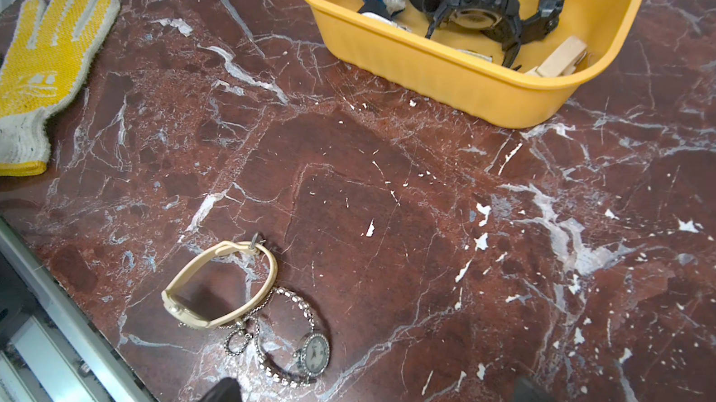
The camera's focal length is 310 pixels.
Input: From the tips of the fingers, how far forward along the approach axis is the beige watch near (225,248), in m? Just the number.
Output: 0.130
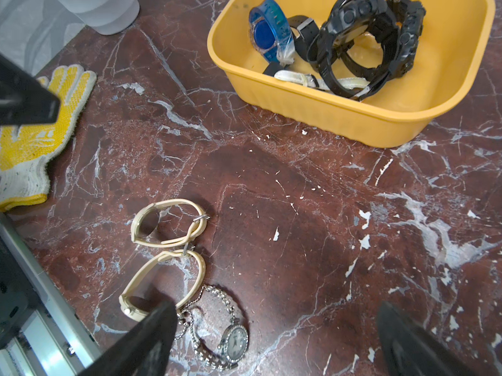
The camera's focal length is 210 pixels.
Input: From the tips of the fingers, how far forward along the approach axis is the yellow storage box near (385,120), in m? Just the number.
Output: 0.113
